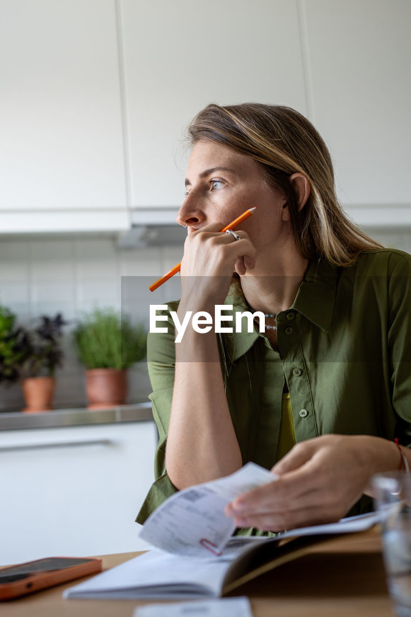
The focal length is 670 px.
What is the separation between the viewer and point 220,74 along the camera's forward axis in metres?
2.41

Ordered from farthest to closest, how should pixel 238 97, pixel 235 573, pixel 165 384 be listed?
pixel 238 97, pixel 165 384, pixel 235 573

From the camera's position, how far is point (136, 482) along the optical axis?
199 centimetres

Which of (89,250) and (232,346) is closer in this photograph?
(232,346)

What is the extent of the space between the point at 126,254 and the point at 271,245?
143cm

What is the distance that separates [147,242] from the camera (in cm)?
263

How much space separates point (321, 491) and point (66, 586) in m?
0.26

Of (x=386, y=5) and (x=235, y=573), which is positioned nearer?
(x=235, y=573)

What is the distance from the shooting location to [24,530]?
6.25 ft

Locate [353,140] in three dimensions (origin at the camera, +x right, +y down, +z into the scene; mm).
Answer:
(547, -620, 2492)

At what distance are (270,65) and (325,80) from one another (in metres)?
0.22

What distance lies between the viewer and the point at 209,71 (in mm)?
2402

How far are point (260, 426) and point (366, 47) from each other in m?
1.86

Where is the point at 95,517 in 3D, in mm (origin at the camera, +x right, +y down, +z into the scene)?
(-323, 613, 1951)

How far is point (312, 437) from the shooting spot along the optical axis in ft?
3.78

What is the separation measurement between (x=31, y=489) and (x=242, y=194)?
44.5 inches

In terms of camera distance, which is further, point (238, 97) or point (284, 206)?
point (238, 97)

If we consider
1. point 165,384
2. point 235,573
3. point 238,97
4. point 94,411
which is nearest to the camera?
point 235,573

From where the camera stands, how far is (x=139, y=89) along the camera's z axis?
7.69 feet

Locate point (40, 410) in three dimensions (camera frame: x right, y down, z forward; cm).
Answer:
(-57, 35, 231)

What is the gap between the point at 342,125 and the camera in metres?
2.49

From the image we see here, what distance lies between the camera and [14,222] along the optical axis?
222 cm

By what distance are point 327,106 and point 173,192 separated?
0.68 m
